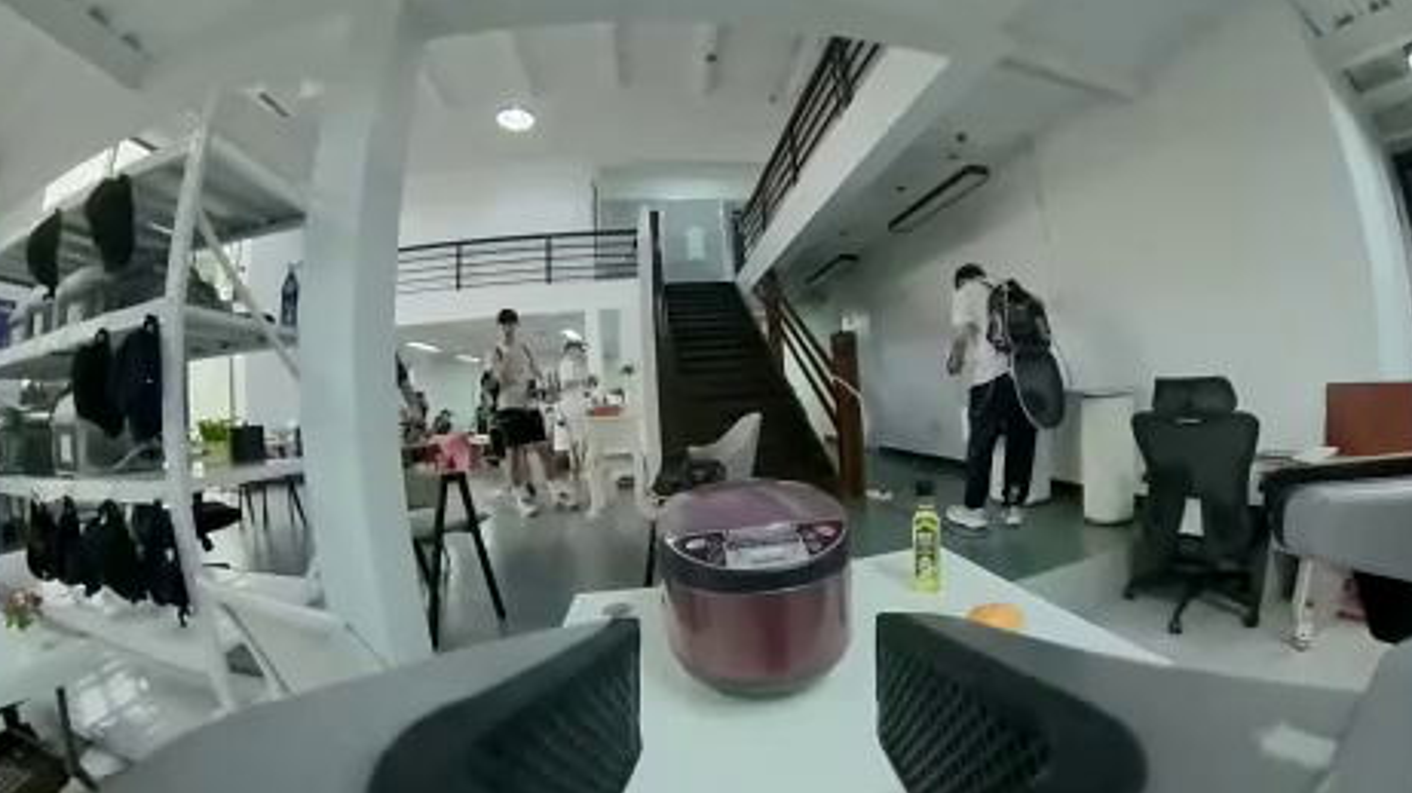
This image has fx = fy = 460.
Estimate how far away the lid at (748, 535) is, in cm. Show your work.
Physical span ≈ 21.9 cm
Endpoints: (660, 535), (846, 535)
Apparent span = 846 − 660 = 186 px
Depth = focal length × physical span ÷ apparent span = 460 × 21.9 ÷ 186 = 54.2 cm
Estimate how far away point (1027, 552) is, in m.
1.995
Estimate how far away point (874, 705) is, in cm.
48.0
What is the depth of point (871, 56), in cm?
267.1
